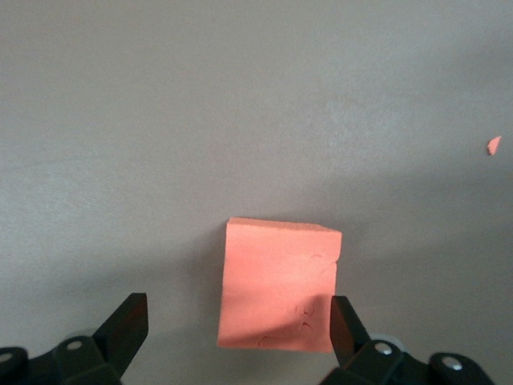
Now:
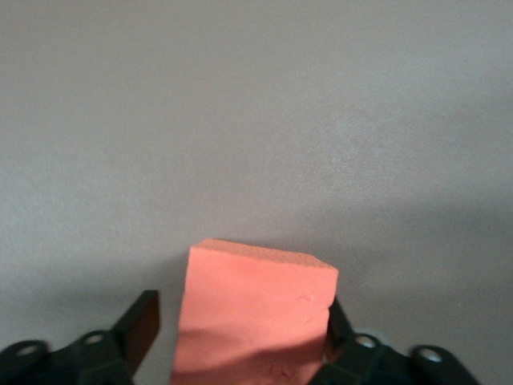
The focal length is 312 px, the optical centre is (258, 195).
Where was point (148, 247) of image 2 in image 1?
[181, 228]
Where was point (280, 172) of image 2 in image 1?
[286, 157]
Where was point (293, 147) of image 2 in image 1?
[296, 135]
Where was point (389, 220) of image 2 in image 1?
[380, 191]
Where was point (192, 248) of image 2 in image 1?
[226, 224]
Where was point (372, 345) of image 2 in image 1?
on the gripper
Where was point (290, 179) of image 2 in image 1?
[295, 162]
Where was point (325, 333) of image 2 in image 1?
[334, 281]
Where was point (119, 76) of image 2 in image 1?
[141, 84]
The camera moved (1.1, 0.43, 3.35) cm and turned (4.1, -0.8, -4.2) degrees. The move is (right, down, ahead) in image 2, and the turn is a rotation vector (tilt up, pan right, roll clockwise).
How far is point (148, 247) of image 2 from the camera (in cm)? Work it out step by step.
Same point in image 1: (181, 228)
Lens distortion: small
With the camera's turn undone = (181, 228) rotated by (-4.1, 0.8, 4.2) degrees = (182, 245)
Shift in x = 182 - 148 = 34 px
Pixels from centre = 182 - 258 = -76 px
Depth = (focal length · move right - pixels from centre · move ahead) / shift = (312 · 1.1 - (-76) · 3.35) / 34 = (343.2 - (-254.6)) / 34 = 597.8 / 34 = 17.6 cm
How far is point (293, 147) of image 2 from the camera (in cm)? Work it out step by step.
Same point in image 1: (296, 135)
Lens distortion: small
With the camera's turn undone = (296, 135) rotated by (-4.1, 0.8, 4.2) degrees = (303, 161)
Shift in y = 161 - 147 = 14 px
Pixels from centre = 161 - 195 = -34 px
Depth = (focal length · move down - pixels from centre · move ahead) / shift = (312 · 0.43 - (-34) · 3.35) / 14 = (134.16 - (-113.9)) / 14 = 248.06 / 14 = 17.7 cm
